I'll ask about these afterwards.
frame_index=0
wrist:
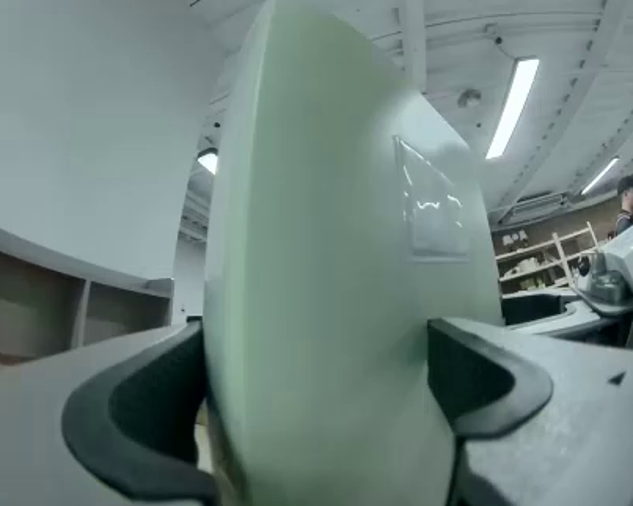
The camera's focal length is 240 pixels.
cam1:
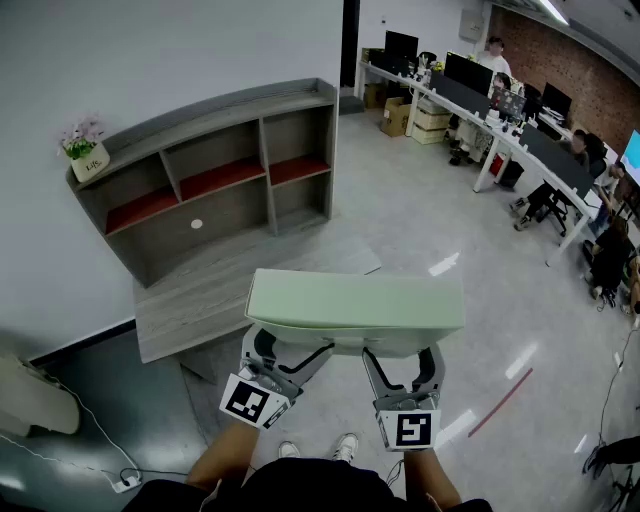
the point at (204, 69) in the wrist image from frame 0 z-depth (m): 1.058
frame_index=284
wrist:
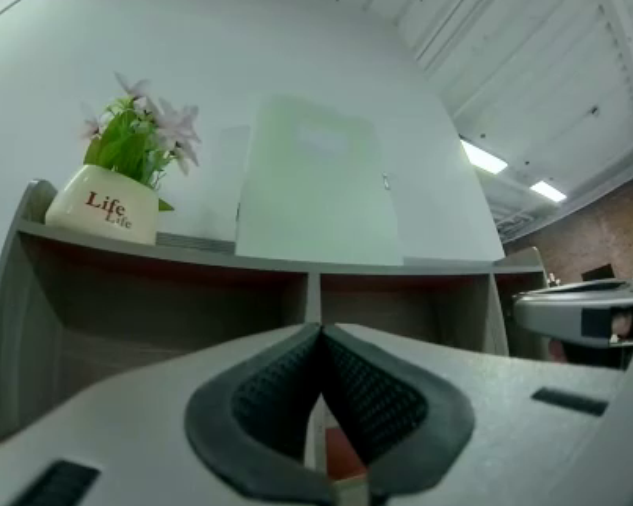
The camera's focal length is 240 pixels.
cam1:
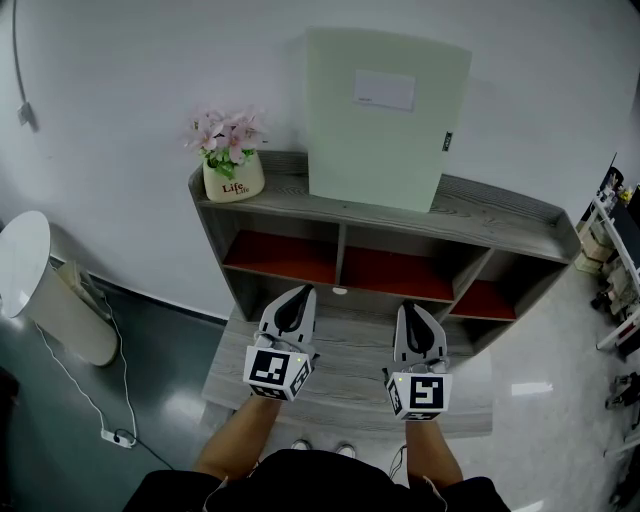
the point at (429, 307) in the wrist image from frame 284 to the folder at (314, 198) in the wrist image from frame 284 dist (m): 0.319
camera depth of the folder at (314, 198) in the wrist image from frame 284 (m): 0.331
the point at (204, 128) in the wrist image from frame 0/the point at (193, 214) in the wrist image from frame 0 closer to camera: point at (204, 128) in the wrist image from frame 0
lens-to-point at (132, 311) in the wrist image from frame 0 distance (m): 0.612
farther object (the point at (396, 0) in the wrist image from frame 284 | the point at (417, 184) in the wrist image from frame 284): point at (396, 0) in the wrist image from frame 284
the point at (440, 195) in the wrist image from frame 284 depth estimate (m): 0.575
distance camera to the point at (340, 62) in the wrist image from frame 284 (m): 0.637
